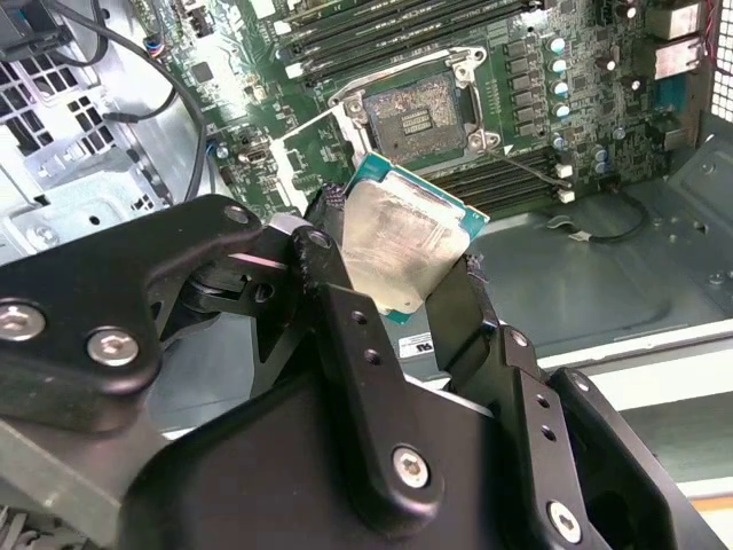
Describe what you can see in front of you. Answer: Black gripper fingers are holding a processor with a silver top and a green edge. Behind it is an open metal computer case with a green circuit board, an open processor socket and rows of long dark slots. Some black cables run across the left side of the case.
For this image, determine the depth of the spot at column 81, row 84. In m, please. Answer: About 0.300 m
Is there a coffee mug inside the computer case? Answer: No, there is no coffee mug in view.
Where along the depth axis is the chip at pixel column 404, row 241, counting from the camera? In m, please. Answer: About 0.145 m
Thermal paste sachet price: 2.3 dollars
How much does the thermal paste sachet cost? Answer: 2.3 dollars
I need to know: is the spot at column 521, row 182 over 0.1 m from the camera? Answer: Yes
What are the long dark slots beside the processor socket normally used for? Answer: Holding memory modules
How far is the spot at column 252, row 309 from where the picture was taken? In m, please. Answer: About 0.108 m
